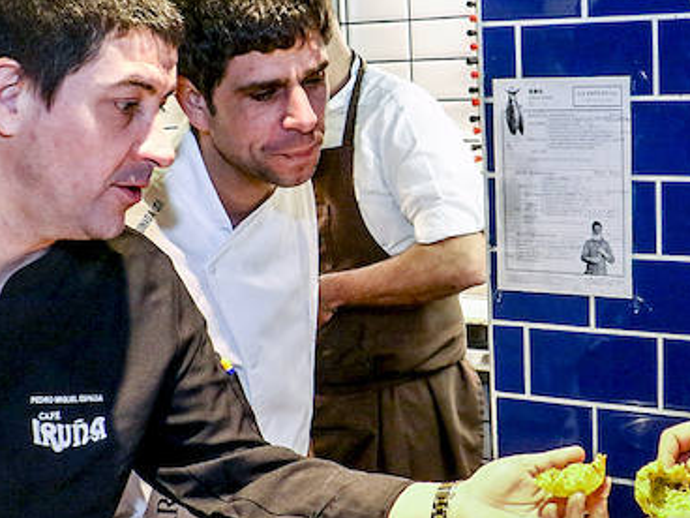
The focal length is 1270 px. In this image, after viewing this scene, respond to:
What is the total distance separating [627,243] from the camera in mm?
2008

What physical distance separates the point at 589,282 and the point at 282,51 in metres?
0.64

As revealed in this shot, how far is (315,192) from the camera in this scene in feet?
9.07

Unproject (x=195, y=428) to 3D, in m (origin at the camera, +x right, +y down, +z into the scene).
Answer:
(-0.19, 0.22, 1.68)

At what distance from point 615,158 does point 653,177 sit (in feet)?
0.22

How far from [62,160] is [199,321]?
12.0 inches

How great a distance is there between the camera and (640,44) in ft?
6.41

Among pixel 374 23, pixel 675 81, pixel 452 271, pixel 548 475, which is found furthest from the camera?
pixel 374 23

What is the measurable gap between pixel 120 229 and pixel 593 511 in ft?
2.19

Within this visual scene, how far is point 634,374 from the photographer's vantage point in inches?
79.9

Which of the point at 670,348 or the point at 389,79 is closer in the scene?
the point at 670,348

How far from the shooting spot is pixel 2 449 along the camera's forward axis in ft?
4.98

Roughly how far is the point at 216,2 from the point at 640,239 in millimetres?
804

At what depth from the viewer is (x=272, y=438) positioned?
231 cm

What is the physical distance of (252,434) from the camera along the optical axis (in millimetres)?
1720

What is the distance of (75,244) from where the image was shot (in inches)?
64.6

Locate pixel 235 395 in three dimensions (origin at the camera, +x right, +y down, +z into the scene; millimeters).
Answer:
(-148, 186, 1753)

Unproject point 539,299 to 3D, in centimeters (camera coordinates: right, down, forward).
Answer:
(33, 7, 212)

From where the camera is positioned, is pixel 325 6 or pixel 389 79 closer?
pixel 325 6

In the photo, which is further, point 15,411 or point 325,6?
point 325,6

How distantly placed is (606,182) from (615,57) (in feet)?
0.66

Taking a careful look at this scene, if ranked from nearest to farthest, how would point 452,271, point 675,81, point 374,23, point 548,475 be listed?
point 548,475 → point 675,81 → point 452,271 → point 374,23

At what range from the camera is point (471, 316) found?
335cm
